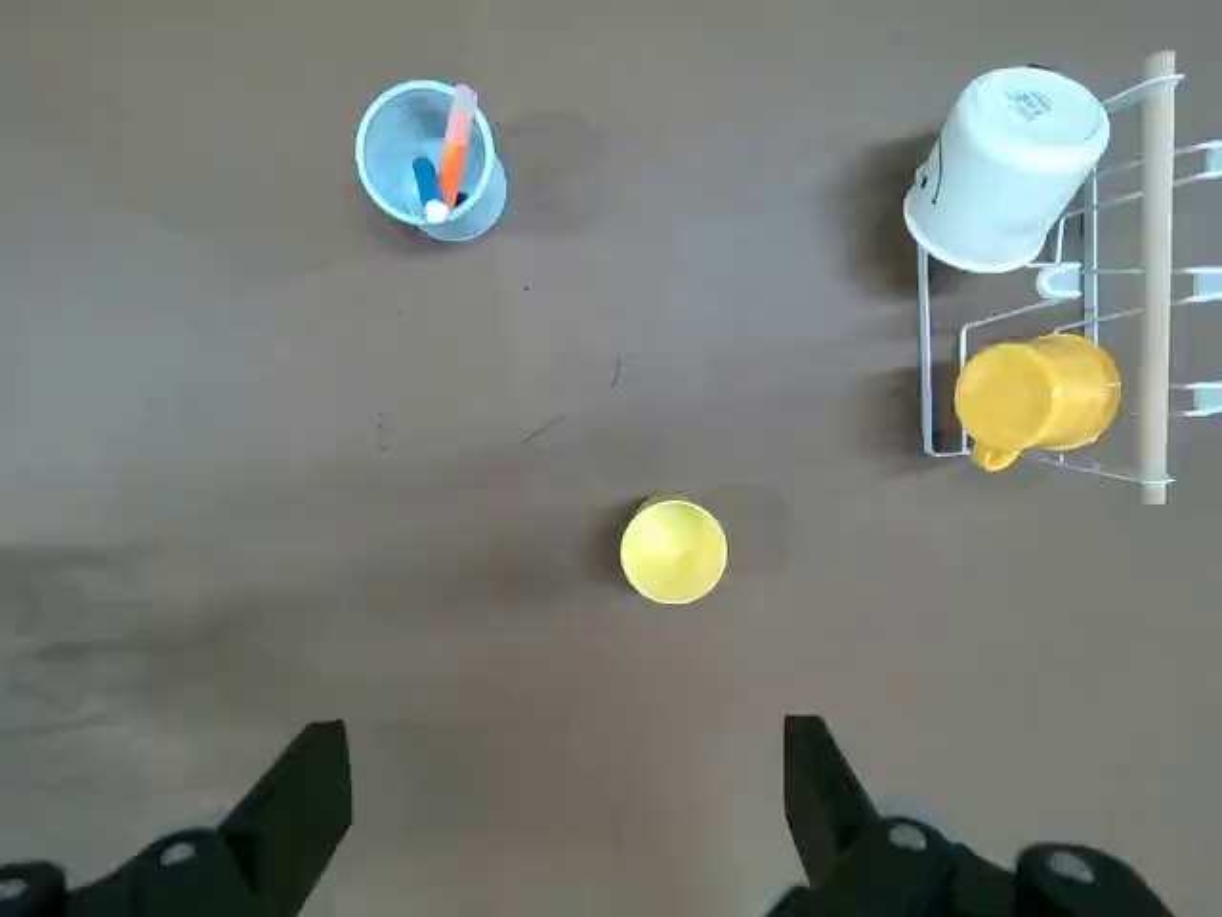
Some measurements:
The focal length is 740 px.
**In a Cartesian frame with y pointing up over the image, would subtracting the y of the yellow IKEA cup at (673, 545) from the y of the blue IKEA cup at (401, 128) give a negative or positive number?**
positive

**If fog creeps into the image from the top edge, which of the yellow IKEA cup at (673, 545) or the blue IKEA cup at (401, 128) is swallowed first?**
the blue IKEA cup

**Hauling the yellow IKEA cup at (673, 545) over to the blue IKEA cup at (401, 128), which side of the yellow IKEA cup at (673, 545) is the leading side, left or right?**
left

